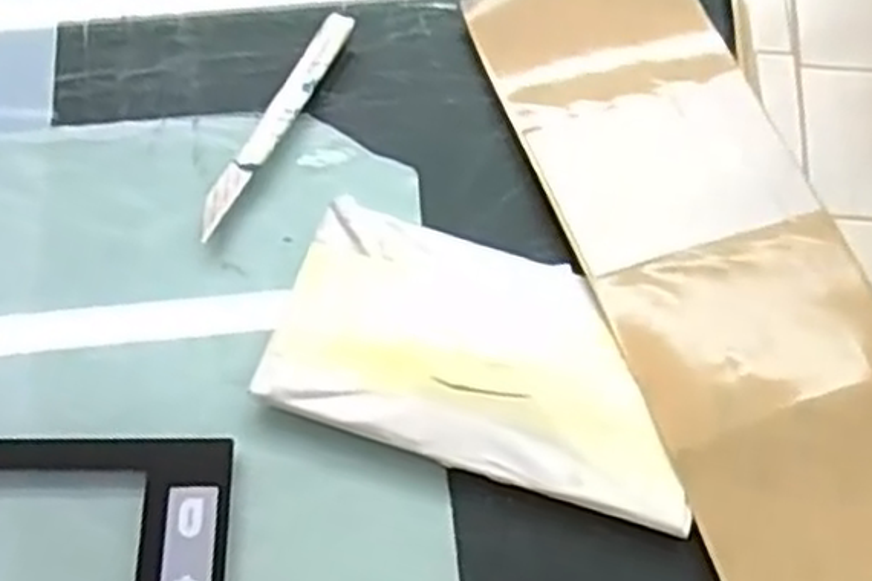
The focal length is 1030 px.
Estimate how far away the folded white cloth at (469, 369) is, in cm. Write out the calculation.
Edges: (252, 377), (691, 518)
Real span ~ 15.7 cm
Apparent span = sqrt((691 - 252)**2 + (518 - 377)**2) = 461 px
Depth = focal length * real span / apparent span = 1030 * 15.7 / 461 = 35.1 cm
